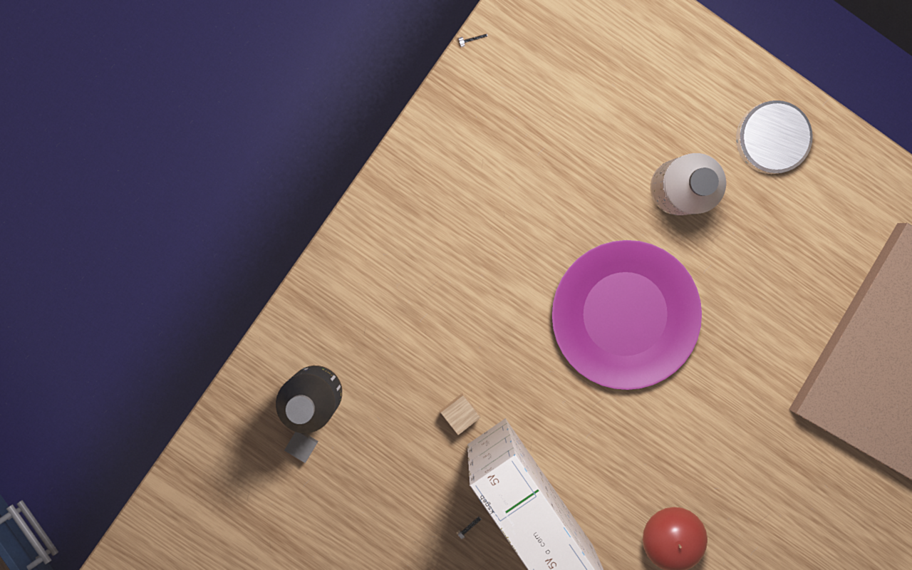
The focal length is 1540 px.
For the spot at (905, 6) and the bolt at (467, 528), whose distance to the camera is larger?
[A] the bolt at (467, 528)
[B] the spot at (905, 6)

[B]

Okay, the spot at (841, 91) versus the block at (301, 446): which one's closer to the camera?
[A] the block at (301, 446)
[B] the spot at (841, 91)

[A]

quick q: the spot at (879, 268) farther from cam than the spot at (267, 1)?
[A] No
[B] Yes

[A]

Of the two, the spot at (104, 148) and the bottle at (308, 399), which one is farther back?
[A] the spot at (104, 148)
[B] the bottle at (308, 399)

[A]

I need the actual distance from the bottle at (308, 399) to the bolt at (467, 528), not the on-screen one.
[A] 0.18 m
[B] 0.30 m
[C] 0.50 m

[B]

